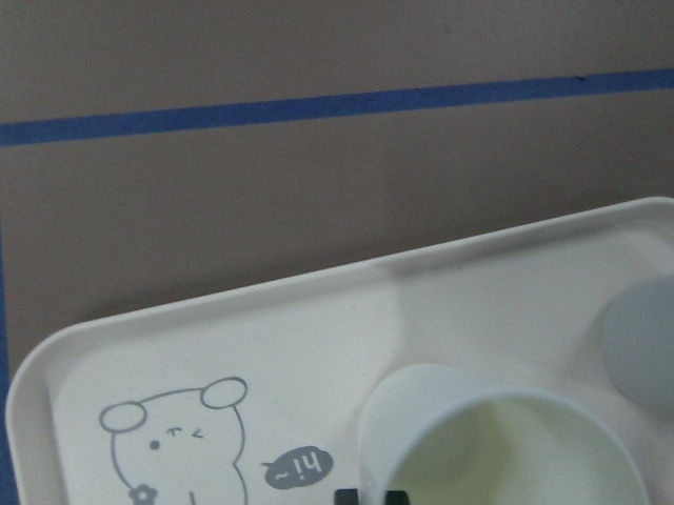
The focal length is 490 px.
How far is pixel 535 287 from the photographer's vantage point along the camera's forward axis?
216 mm

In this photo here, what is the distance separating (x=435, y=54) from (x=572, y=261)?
11.2 centimetres

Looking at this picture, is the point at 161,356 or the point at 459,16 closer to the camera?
the point at 161,356

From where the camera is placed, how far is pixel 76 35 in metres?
0.209

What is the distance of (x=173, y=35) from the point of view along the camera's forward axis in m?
0.212

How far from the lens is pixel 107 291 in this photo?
0.203m

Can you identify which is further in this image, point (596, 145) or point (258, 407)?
point (596, 145)

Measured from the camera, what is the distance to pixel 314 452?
0.664ft

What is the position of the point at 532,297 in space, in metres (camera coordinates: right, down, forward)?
(0.086, 0.018, 0.215)

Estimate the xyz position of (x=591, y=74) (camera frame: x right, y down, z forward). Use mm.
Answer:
(119, -85, 229)

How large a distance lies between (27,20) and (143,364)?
155 mm

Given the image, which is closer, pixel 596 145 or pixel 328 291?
pixel 328 291

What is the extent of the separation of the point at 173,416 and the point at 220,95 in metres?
0.136

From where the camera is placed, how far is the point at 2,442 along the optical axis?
0.195m

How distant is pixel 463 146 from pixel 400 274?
66 mm

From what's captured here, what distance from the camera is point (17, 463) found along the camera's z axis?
188 millimetres

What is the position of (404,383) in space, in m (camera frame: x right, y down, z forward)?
(0.028, 0.054, 0.207)

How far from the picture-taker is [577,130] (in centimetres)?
22.7

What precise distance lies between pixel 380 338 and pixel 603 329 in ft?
0.330

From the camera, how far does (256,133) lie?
0.213 m

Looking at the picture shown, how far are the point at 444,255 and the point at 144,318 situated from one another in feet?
0.415
